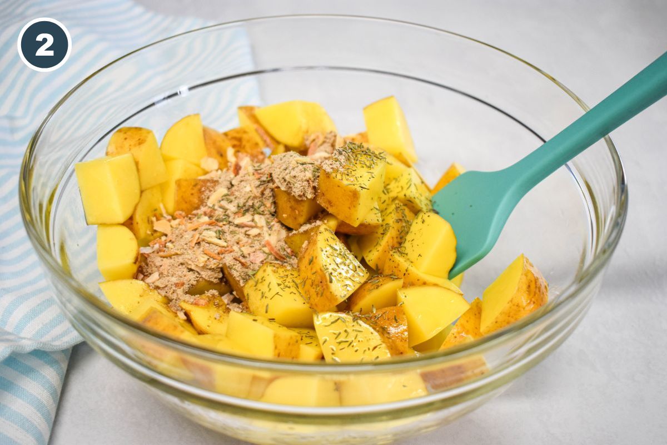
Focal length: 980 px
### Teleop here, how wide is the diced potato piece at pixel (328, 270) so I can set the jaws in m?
0.029 metres

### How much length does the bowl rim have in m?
0.231 metres

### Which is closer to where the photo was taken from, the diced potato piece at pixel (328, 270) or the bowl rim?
the bowl rim

